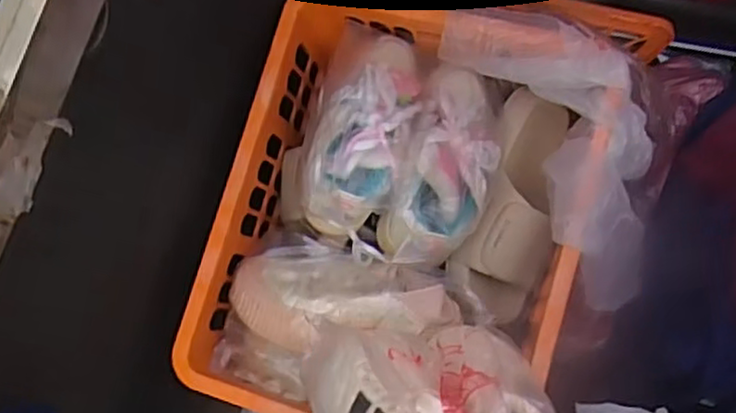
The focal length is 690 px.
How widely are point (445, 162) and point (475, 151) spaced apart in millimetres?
39

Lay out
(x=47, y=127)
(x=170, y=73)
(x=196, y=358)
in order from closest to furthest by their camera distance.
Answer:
(x=47, y=127) → (x=170, y=73) → (x=196, y=358)

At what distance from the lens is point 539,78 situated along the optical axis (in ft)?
2.28

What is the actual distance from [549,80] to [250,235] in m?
0.37

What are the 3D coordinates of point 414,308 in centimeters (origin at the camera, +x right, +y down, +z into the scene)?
(4.8, 10.5, 70.8)

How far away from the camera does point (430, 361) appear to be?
0.57 meters

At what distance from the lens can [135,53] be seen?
21.90 inches

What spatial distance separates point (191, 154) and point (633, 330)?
59.7 centimetres

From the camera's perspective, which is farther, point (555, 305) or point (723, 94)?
point (723, 94)

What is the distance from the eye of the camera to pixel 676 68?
0.88 meters

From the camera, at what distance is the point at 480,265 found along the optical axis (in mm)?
749

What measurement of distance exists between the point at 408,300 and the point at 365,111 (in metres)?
0.20

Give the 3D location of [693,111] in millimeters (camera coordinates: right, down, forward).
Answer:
(400, -117, 846)

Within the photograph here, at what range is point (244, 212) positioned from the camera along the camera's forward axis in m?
0.76

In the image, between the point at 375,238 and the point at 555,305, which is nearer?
the point at 555,305

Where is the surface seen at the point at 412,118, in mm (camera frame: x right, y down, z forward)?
(45, -90, 706)

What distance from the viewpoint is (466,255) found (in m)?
0.76

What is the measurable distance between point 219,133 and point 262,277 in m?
0.16

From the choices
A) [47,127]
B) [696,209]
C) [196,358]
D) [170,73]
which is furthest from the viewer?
[696,209]

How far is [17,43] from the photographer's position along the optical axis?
395mm

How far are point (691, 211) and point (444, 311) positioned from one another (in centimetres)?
34.4

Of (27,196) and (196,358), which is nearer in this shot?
(27,196)

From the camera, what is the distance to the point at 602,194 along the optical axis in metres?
0.66
